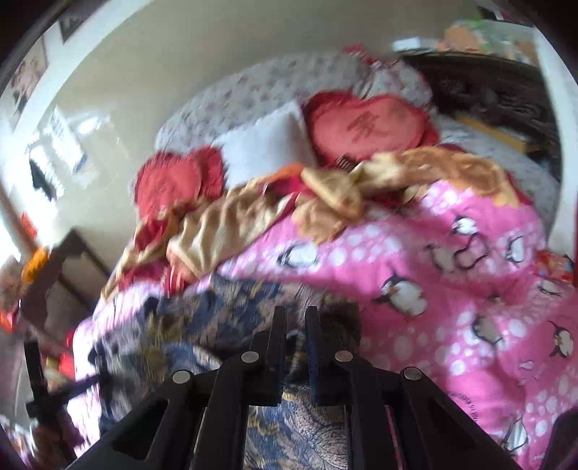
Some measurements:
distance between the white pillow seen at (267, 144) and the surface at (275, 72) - 31.3 centimeters
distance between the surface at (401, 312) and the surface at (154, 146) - 99.3 centimeters
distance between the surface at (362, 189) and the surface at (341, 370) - 31.7 centimeters
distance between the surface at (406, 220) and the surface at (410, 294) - 16.5 centimeters
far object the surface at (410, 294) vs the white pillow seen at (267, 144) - the white pillow seen at (267, 144)
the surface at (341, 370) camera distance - 7.1 centimeters
